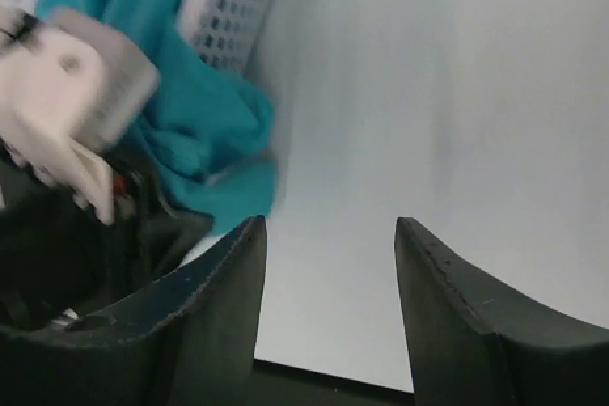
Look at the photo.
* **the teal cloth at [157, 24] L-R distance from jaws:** left: 8.9 cm
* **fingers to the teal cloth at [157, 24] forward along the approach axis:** 14.4 cm
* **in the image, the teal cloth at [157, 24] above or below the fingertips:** above
